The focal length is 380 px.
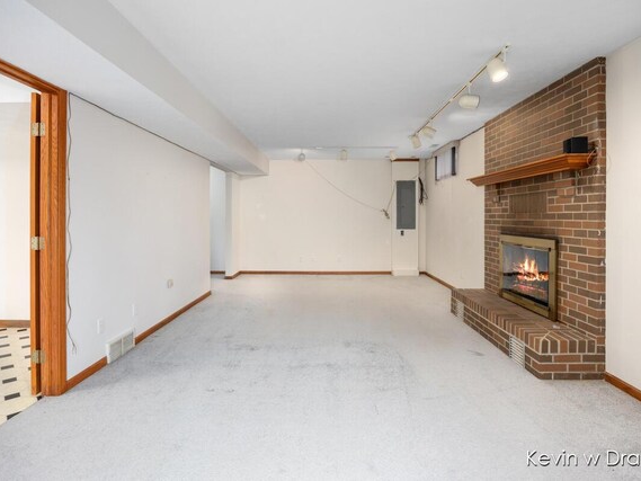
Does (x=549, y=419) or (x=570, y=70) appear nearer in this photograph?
(x=549, y=419)

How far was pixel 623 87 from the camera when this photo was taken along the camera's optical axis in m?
2.67

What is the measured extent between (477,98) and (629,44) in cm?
104

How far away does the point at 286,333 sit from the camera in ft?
13.2

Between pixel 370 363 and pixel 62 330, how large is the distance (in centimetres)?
230

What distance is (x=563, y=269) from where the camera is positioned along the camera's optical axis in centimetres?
324

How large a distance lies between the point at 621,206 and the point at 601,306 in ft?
2.46

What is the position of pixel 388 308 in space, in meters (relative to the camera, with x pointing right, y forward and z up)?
(0.91, 5.14, -0.91)

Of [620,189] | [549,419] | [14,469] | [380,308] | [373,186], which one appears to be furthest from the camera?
[373,186]

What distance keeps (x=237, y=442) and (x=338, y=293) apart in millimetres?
4180

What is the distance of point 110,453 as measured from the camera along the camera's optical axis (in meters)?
1.96

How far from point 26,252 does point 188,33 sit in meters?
3.25

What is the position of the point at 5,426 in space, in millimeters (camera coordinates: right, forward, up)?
(-1835, 2213, -1081)

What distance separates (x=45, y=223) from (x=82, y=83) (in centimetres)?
97

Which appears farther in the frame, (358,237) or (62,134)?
(358,237)

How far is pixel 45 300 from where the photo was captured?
2.61 m

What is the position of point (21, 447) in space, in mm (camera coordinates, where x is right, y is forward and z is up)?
(-1571, 2002, -1090)

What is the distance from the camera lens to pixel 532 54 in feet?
9.24

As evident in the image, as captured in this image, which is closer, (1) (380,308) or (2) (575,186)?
(2) (575,186)

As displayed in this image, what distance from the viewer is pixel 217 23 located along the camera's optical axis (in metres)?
2.35

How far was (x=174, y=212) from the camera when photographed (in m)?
4.62

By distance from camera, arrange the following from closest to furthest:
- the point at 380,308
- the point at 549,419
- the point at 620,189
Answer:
the point at 549,419, the point at 620,189, the point at 380,308

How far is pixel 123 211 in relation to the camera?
3438 mm
